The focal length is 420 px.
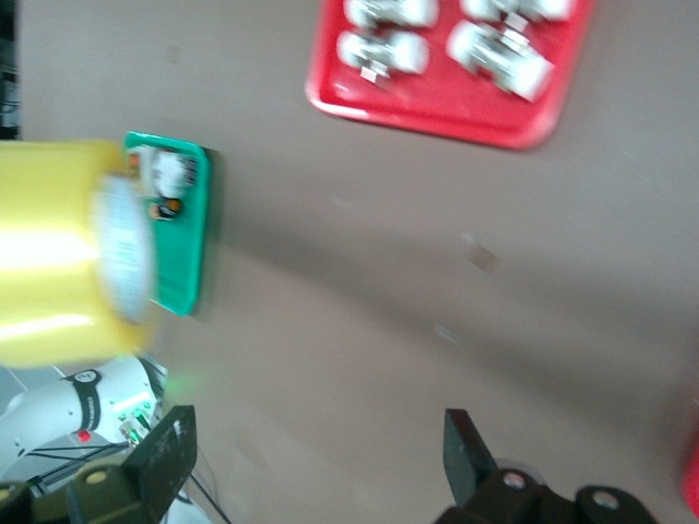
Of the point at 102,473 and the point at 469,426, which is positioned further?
the point at 469,426

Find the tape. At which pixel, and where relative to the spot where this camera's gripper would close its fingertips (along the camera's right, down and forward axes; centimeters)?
[66,253], offset (-12.3, -6.4, 3.2)

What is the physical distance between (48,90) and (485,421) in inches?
51.33

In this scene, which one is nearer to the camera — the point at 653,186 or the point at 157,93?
the point at 653,186

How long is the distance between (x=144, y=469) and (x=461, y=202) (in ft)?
1.579

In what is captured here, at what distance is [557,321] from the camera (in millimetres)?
487

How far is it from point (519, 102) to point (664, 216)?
193 millimetres

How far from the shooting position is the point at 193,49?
77.7 cm

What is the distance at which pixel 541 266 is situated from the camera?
49.0cm

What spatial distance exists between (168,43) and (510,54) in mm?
676

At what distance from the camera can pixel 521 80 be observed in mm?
443

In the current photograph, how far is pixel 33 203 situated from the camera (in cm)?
19.4

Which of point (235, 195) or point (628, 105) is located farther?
point (235, 195)

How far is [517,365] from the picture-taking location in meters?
0.517

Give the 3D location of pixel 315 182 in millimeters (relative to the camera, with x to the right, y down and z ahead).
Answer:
(-58, -126, 657)

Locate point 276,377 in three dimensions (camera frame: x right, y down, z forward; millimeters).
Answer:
(-133, 201, 746)

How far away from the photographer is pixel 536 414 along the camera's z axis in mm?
510

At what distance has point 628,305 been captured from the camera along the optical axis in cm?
44.6
